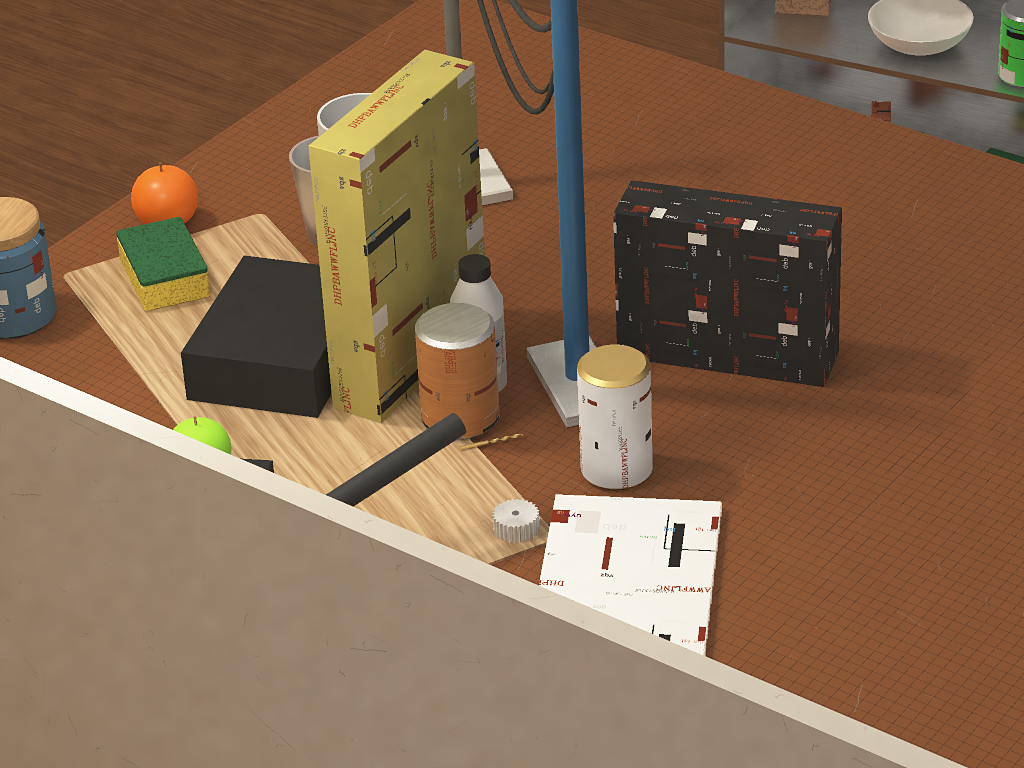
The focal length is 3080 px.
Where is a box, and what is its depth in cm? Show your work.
Location: (262, 341)
Edges: (198, 326), (326, 342)
Span in pixels = √((326 - 198)² + (342 - 326)²) = 129 px
Real span ≈ 12.9 cm
Depth = focal length × real span / span in pixels = 3080 × 12.9 / 129 = 308.0 cm
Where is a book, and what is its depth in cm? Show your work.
Location: (637, 561)
Edges: (544, 559), (713, 578)
Span in pixels = √((713 - 544)² + (578 - 559)²) = 170 px
Real span ≈ 15.1 cm
Depth = focal length × real span / span in pixels = 3080 × 15.1 / 170 = 273.6 cm
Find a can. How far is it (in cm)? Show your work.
Location: (458, 367)
Edges: (418, 373), (496, 368)
Span in pixels = √((496 - 418)² + (373 - 368)²) = 78 px
Real span ≈ 7.2 cm
Depth = focal length × real span / span in pixels = 3080 × 7.2 / 78 = 284.3 cm
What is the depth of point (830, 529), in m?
2.758
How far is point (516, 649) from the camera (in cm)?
203.3
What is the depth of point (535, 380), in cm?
296.6
